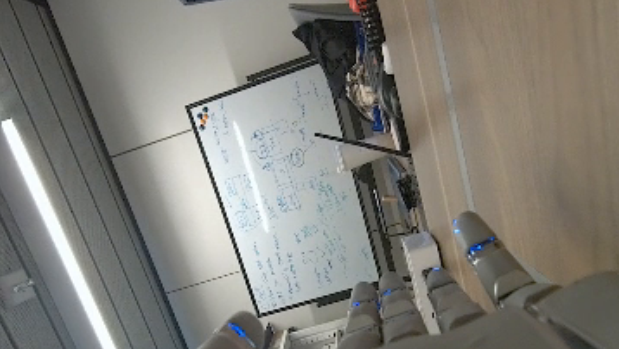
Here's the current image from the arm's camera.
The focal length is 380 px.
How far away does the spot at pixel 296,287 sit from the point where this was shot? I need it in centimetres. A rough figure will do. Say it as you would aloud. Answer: Two hundred twenty-one centimetres
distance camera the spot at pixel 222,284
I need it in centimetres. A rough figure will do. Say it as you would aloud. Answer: Two hundred fifty-one centimetres
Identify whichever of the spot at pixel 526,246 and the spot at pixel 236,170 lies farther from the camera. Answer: The spot at pixel 236,170
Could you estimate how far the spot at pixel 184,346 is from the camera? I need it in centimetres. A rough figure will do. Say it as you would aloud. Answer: Two hundred fifty-seven centimetres
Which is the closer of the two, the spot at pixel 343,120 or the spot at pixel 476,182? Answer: The spot at pixel 476,182
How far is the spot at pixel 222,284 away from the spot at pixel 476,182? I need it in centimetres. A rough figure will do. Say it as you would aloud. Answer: Two hundred forty-one centimetres
